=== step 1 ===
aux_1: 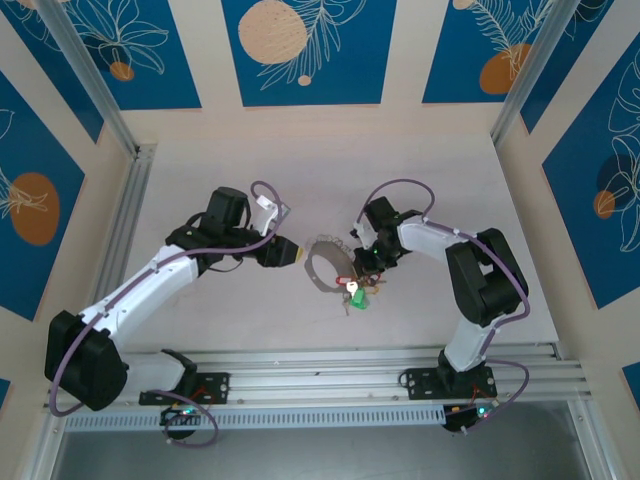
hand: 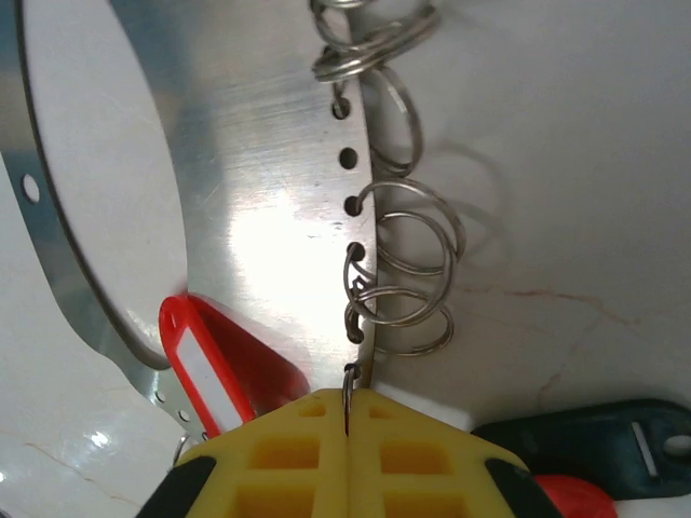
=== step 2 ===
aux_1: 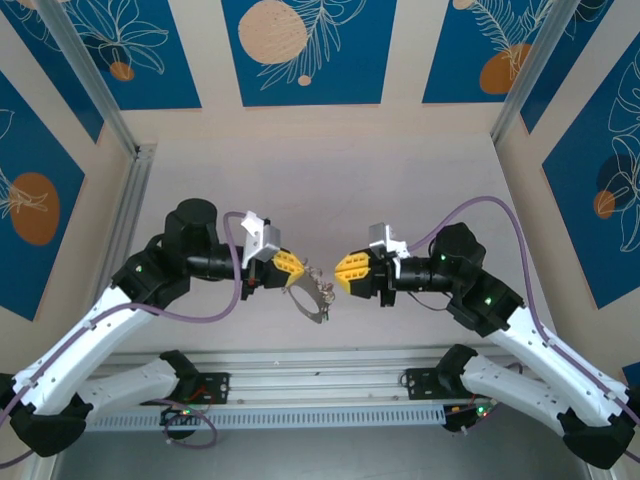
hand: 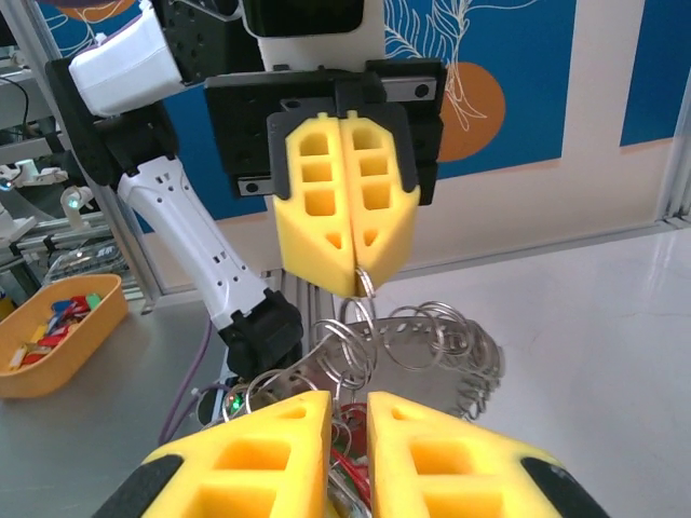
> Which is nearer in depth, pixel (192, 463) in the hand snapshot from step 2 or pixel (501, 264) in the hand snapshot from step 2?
Pixel (192, 463) in the hand snapshot from step 2
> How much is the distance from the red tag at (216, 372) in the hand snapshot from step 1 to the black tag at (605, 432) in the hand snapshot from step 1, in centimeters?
8.6 cm
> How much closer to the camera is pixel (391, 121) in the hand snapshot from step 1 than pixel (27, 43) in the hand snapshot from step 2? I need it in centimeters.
49.9 cm
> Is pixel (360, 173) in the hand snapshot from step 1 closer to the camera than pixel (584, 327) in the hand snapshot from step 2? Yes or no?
Yes
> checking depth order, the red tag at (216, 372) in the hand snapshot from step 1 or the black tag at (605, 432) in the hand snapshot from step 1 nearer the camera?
The black tag
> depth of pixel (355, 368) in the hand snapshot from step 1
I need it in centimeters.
10.0 cm
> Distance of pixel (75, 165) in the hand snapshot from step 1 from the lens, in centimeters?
11.9 cm
